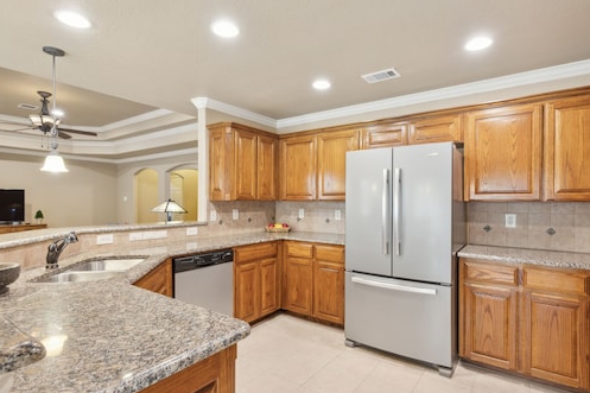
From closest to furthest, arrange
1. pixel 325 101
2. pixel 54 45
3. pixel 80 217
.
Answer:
pixel 54 45
pixel 325 101
pixel 80 217

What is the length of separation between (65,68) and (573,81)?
420cm

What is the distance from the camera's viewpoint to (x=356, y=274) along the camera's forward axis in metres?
2.91

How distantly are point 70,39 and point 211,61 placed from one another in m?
0.95

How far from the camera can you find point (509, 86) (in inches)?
111

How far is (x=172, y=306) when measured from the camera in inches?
48.2

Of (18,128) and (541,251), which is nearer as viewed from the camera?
(541,251)

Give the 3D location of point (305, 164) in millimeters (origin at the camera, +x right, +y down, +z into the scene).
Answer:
(141, -389, 3931)

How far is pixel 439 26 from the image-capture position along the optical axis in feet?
6.77

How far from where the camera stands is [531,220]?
2.75 meters

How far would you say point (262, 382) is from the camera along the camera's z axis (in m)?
2.37

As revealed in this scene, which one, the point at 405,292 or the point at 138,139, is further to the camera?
the point at 138,139

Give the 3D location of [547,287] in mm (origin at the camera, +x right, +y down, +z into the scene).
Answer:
(1797, 649, 2190)

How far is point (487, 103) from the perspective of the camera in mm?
2691

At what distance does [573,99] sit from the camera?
236cm

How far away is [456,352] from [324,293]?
4.30 ft

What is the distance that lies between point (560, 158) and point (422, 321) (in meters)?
1.66

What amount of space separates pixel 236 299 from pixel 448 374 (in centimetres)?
197

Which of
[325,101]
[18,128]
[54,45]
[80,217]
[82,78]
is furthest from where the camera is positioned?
[80,217]

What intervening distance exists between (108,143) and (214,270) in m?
5.58

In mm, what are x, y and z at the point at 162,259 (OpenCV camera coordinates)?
(-1001, 479, 2469)

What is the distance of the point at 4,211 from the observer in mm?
6533
